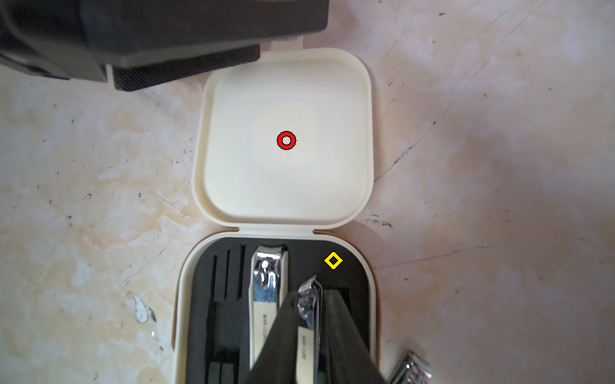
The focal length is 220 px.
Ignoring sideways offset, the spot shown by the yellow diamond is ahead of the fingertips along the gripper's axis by 3 cm.
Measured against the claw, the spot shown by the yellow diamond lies right.
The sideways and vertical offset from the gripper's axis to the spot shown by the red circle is 1 cm left and 5 cm up.
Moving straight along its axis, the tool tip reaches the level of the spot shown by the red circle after 7 cm.
